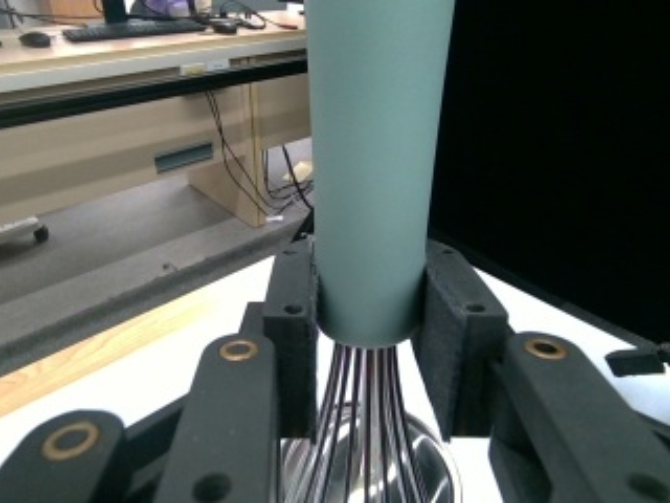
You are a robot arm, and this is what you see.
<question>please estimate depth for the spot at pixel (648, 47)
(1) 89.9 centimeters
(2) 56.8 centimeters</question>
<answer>(1) 89.9 centimeters</answer>
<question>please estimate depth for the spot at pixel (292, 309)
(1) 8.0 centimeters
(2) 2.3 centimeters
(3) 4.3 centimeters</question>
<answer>(1) 8.0 centimeters</answer>
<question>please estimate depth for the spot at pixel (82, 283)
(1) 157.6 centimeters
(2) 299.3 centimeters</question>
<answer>(1) 157.6 centimeters</answer>
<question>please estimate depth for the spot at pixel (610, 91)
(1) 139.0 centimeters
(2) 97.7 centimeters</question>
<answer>(2) 97.7 centimeters</answer>
